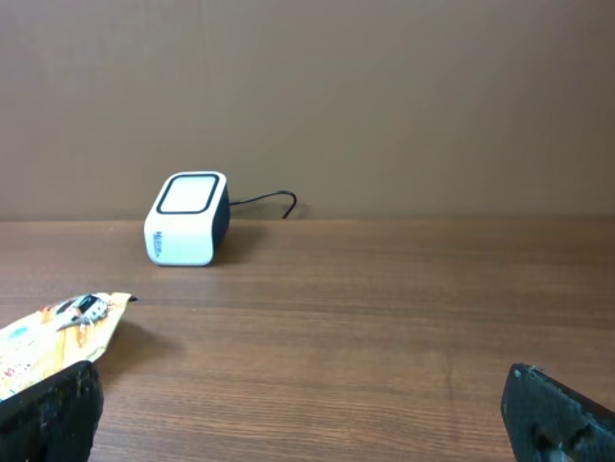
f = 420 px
(1) Measured only along the gripper's pointing direction, how far away from the fingertips is the small white box-shaped scanner (cm)? Tell me briefly.
Solution: That'd be 39.9 centimeters.
(2) The small white box-shaped scanner, left of the hand or right of it? Tell me briefly.
Solution: Looks like left.
